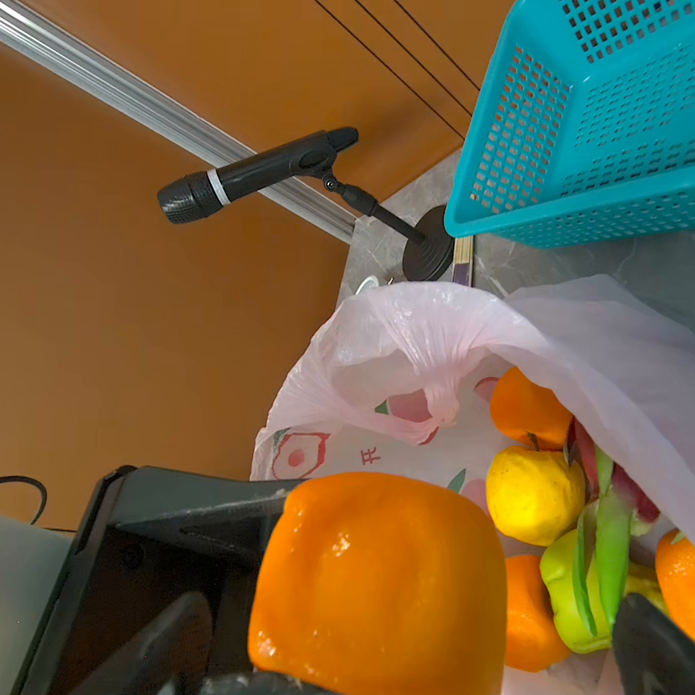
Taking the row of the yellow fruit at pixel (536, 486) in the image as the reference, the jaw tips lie below it.
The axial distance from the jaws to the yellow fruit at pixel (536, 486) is 18 cm.
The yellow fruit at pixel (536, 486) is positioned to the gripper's right.
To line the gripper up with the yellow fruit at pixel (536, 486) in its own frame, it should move 9 cm to the right and 12 cm down.
